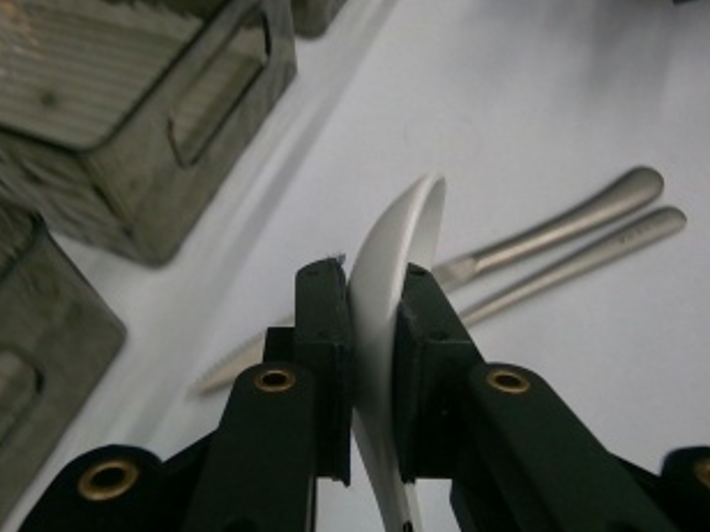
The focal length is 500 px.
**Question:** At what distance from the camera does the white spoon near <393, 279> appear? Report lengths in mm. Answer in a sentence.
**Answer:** The white spoon near <393, 279> has a depth from the camera of 94 mm.

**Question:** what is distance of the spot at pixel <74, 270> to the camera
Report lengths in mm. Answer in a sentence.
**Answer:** Along the camera's viewing axis, the spot at pixel <74, 270> is 161 mm out.

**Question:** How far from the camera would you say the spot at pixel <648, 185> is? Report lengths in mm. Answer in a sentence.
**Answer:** The estimated depth of the spot at pixel <648, 185> from the camera is 245 mm.

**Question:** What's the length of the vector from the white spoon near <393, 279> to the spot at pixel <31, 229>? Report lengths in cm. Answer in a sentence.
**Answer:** The distance separating the white spoon near <393, 279> and the spot at pixel <31, 229> is roughly 11.5 cm.

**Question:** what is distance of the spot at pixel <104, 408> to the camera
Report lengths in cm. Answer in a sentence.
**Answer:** The distance between the lens and the spot at pixel <104, 408> is 18.9 cm.

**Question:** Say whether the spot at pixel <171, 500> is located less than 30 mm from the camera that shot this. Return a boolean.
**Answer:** false

